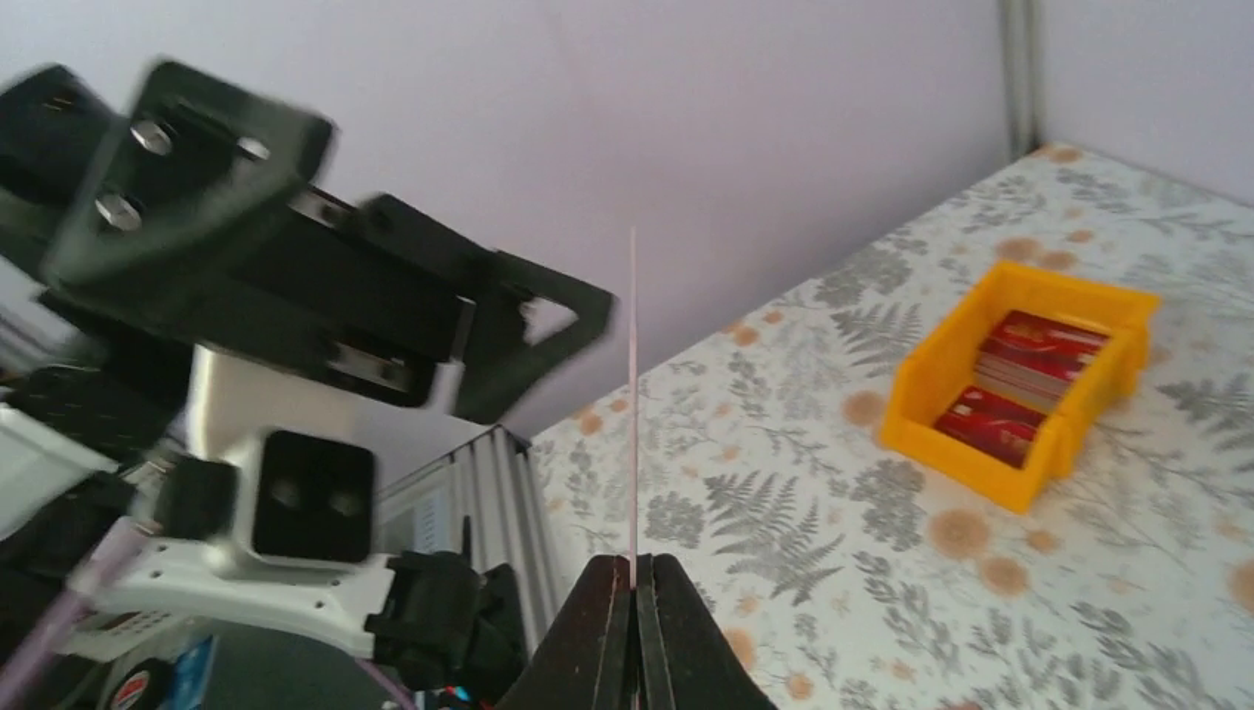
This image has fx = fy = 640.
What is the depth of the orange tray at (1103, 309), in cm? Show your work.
True size ≈ 18.4 cm
Edge pixels: (963, 483), (1070, 277)
Apparent size = √((1070 - 963)² + (483 - 277)²) = 232 px
Distance from the camera = focal length × true size / apparent size = 640 × 18.4 / 232 = 50.8 cm
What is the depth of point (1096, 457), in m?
0.467
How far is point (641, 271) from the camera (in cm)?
72.8
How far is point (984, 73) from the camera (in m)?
0.700
